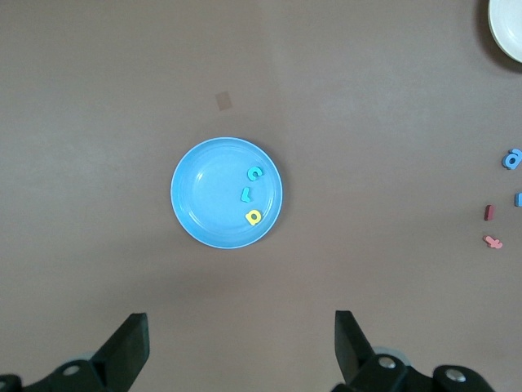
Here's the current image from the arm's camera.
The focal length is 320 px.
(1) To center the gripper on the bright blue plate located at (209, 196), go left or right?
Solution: Left.
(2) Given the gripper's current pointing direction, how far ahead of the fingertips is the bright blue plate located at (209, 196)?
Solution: 41.3 centimeters.
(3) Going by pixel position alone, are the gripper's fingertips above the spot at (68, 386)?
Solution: Yes.
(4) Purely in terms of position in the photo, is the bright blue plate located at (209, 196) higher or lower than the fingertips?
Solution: Higher.
